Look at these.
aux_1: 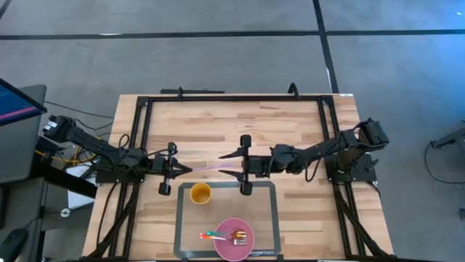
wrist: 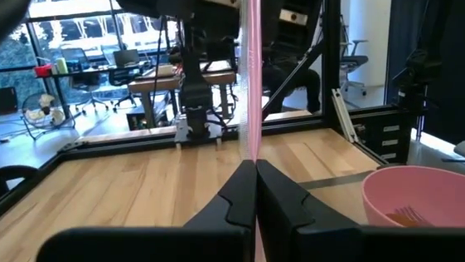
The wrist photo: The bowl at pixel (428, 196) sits 0.36 m from the camera.
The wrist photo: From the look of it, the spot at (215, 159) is 0.64 m from the camera.
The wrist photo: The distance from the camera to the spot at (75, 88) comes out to 3.97 m.
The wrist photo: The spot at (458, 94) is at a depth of 2.14 m.
